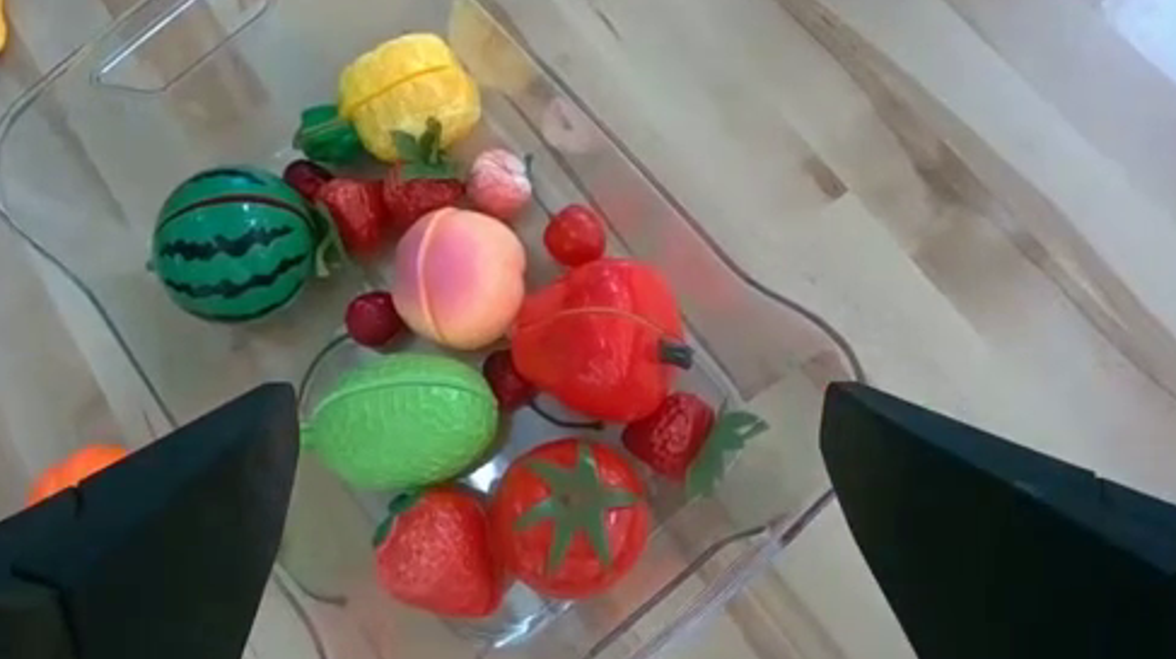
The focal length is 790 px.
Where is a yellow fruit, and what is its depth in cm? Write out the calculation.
Position in the image: (411, 90)
Opposite edges: (371, 49), (445, 151)
Size in the image = √((445 - 371)² + (151 - 49)²) = 126 px
Actual size ≈ 5.1 cm
Distance = focal length × actual size / size in the image = 790 × 5.1 / 126 = 32.0 cm
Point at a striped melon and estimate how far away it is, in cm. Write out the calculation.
Position in the image: (235, 245)
Opposite edges: (175, 303), (291, 187)
Size in the image = √((291 - 175)² + (303 - 187)²) = 164 px
Actual size ≈ 6.2 cm
Distance = focal length × actual size / size in the image = 790 × 6.2 / 164 = 29.9 cm
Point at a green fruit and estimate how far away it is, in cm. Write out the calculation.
Position in the image: (404, 421)
Opposite edges: (391, 353), (407, 487)
Size in the image = √((407 - 391)² + (487 - 353)²) = 135 px
Actual size ≈ 4.8 cm
Distance = focal length × actual size / size in the image = 790 × 4.8 / 135 = 28.1 cm
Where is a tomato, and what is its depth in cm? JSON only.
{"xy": [575, 515], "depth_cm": 26.1}
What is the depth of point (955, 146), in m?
0.325
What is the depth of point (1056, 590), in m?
0.070
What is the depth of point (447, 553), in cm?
27.0
